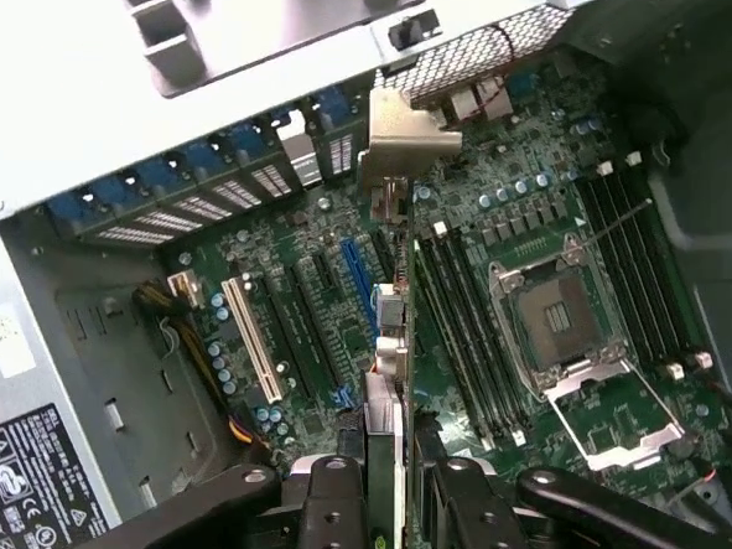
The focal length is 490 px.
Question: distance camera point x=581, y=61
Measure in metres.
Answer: About 0.316 metres

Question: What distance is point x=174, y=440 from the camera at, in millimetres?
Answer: About 254 millimetres

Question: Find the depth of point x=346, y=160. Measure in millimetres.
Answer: About 291 millimetres

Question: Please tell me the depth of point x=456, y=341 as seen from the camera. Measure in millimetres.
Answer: About 331 millimetres

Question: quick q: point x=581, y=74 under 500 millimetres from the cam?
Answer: Yes

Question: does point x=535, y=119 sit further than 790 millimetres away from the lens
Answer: No

